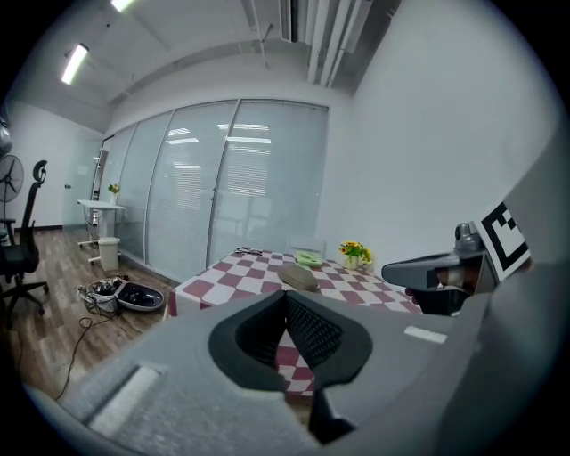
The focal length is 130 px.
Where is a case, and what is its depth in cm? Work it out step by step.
Pixel: (298, 276)
Edges: (278, 266), (318, 288)
Size in pixels = √((318 − 278)² + (288 − 266)²) = 46 px
Actual size ≈ 15.8 cm
Depth = focal length × actual size ÷ size in pixels = 130 × 15.8 ÷ 46 = 44.7 cm
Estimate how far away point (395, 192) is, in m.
0.59
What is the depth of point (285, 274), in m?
0.44
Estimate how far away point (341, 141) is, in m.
1.22
